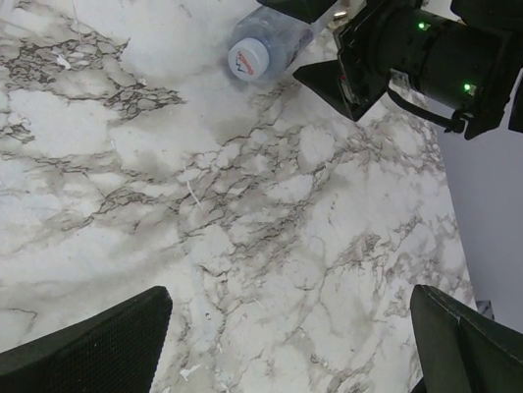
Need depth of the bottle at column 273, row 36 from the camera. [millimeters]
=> 364 mm
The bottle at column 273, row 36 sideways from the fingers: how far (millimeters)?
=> Left 22 mm
